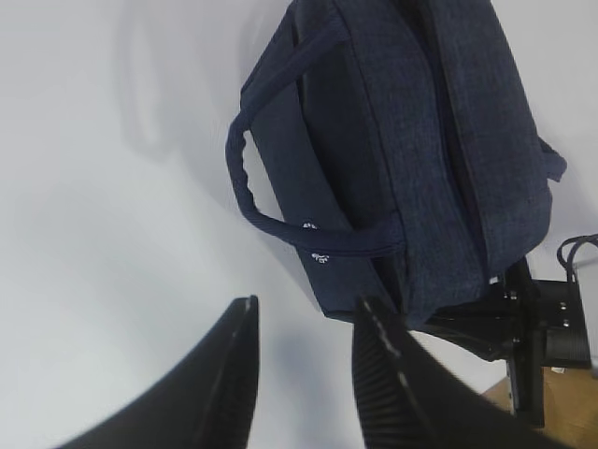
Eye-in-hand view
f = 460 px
Operator: Estimate how far from the lens point <575, 145> is. In inches, please. Digits only.
Robot: 21.0
Operator: camera to point <110, 60> distance pls
In inches, please. Digits only.
Robot: 15.8
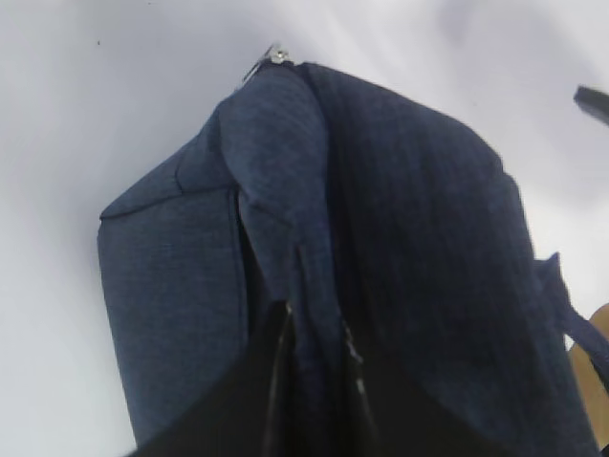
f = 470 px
Operator: Estimate how far from the lens point <91, 409> is. In inches, please. Digits only.
Robot: 9.3
Operator: camera to point <491, 63> distance pls
In inches, please. Digits only.
Robot: 13.2
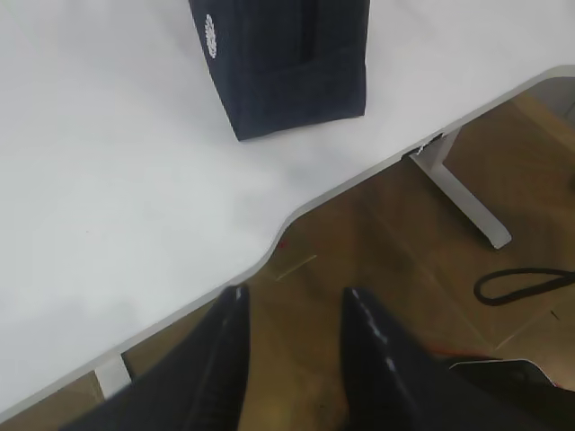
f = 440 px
Operator: Estimate how far from the lens point <407, 268> is. In inches, please. Digits only.
Robot: 43.8
Operator: camera to point <111, 34> distance pls
In inches, please. Digits only.
Robot: 18.6
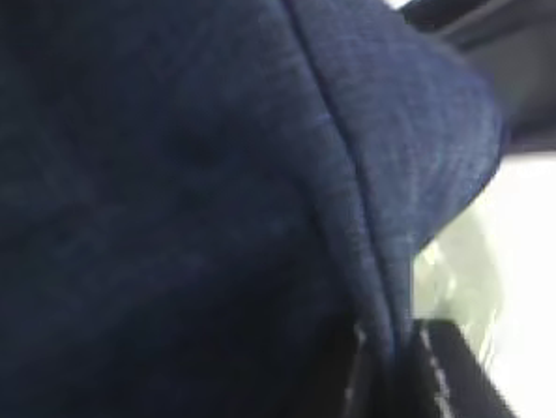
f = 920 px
Operator: Estimate how far from the lens point <463, 413> is. In inches, please. Digits only.
Robot: 3.6
Operator: camera to point <530, 179> distance pls
In inches, please. Digits only.
Robot: 19.8
